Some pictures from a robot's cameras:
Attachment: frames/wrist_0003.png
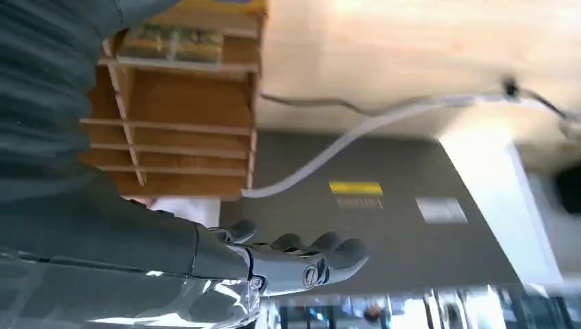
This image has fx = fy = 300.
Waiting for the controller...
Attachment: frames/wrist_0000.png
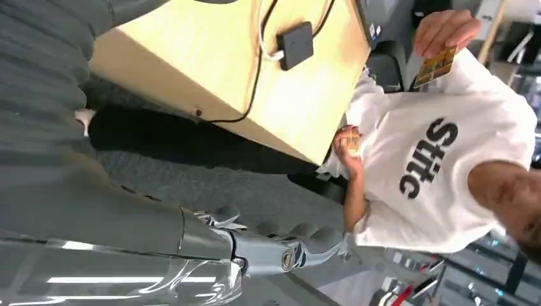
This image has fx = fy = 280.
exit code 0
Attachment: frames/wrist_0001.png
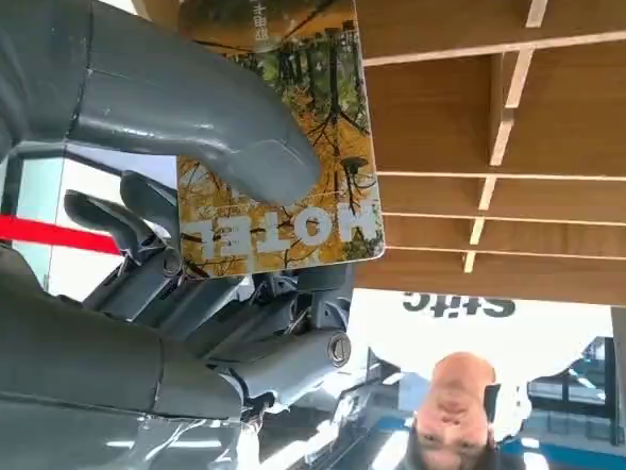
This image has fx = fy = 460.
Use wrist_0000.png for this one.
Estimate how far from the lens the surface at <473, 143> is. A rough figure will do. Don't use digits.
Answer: sixty-seven centimetres
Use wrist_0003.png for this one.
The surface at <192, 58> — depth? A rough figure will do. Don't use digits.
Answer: seventeen centimetres
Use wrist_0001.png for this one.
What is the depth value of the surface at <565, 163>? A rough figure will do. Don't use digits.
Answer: sixteen centimetres
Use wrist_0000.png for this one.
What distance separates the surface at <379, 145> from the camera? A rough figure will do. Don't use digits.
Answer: eighty-three centimetres
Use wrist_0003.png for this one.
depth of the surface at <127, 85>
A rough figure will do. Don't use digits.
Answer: twenty-four centimetres
